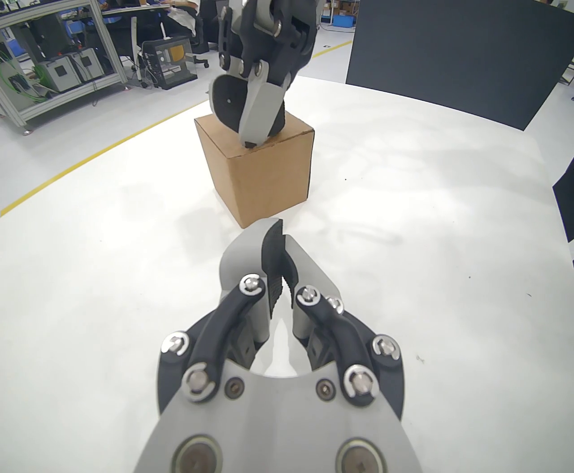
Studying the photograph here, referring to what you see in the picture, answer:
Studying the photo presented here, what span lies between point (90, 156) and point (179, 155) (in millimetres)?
1777

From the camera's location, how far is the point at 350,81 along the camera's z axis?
93.8 centimetres

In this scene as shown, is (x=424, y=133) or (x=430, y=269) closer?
(x=430, y=269)

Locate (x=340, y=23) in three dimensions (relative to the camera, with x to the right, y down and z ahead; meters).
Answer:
(1.571, -5.606, 5.198)

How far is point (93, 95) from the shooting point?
230.0 cm

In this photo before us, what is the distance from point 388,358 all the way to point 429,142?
377 mm

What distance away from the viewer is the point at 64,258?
0.674 feet

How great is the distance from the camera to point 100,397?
0.437ft

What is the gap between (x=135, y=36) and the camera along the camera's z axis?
2079mm

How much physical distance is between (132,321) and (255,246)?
0.467 ft

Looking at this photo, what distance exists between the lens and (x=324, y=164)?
0.294m

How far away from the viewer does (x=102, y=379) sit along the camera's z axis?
5.52 inches

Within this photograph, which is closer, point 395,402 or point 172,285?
point 395,402

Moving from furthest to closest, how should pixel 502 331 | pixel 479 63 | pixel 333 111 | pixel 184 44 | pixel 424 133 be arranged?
pixel 184 44 → pixel 479 63 → pixel 333 111 → pixel 424 133 → pixel 502 331

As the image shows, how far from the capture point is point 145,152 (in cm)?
32.0

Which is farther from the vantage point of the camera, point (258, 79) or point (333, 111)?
point (333, 111)

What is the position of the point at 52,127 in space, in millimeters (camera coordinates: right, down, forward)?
(-2146, -1055, 1830)

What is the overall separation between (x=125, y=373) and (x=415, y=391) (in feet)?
0.650

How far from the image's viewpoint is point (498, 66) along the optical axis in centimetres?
62.5

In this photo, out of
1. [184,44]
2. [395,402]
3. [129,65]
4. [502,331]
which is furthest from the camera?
[129,65]

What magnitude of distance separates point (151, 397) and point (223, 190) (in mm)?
177

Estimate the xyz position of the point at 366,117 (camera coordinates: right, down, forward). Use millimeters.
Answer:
(157, -219, 378)

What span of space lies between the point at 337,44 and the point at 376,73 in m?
4.271
